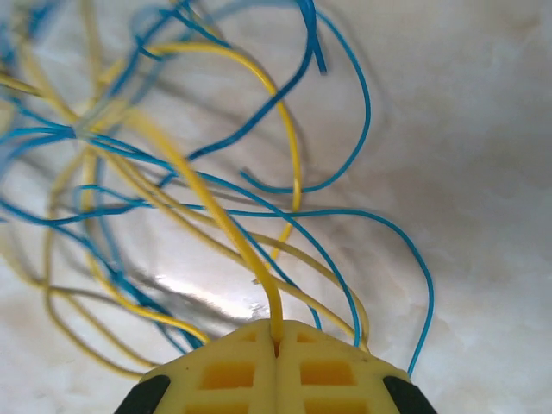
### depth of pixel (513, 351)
14.0 centimeters

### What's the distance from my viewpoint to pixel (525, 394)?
14.1 centimeters

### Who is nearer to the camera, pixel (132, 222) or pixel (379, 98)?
Pixel (379, 98)

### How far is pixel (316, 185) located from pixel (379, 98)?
4.2 centimeters

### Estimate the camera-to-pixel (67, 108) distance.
15.4 centimeters

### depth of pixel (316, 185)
14.2 centimeters

